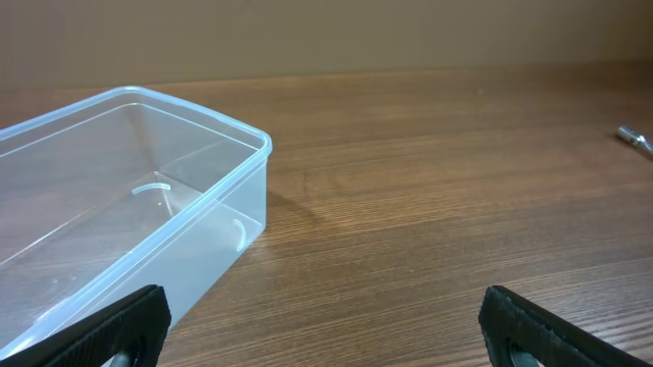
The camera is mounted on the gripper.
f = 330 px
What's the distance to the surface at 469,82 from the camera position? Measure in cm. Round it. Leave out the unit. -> 62
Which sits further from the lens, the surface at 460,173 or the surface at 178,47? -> surface at 178,47
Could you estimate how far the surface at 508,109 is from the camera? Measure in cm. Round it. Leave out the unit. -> 54
